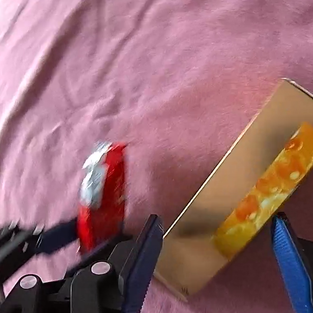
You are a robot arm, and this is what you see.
Compute the depth of the packet @ (104, 200) in camera coordinates. I need it in centimetres.

16.1

Any idea how far the spot at (300, 118) is from the gold carton @ (251, 183) (centimetres)?

3.7

From where this photo was taken, how far away is the gold carton @ (251, 183) (centimetres)?

11.0

Camera distance of the spot at (55, 290) (centimetres)?

7.7

Okay, how far behind the spot at (101, 296) does the spot at (300, 118) sit (centimetres)?

2.9

Say which is nearer to the lens: the spot at (167, 145) or the spot at (207, 188).

spot at (207, 188)

Between the spot at (66, 214) and the spot at (303, 301), which is nearer the lens?

spot at (303, 301)

